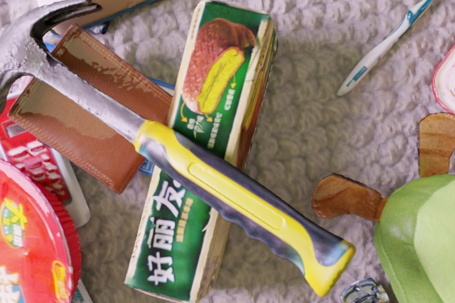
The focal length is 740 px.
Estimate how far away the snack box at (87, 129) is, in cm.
68.5
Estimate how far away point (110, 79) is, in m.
0.63
